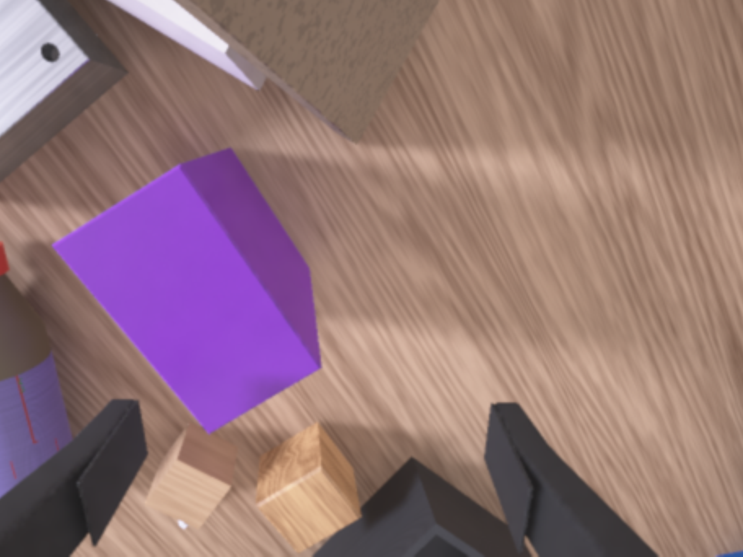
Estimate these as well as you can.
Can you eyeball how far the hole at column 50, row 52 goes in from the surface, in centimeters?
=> 0.8 cm
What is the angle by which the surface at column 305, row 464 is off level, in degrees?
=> 89°
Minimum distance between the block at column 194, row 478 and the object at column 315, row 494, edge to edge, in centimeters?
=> 1.5 cm
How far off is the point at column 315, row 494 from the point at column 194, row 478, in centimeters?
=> 6.5 cm
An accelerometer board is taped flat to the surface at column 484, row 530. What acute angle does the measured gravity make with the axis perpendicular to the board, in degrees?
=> 90°
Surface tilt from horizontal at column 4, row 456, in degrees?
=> 19°
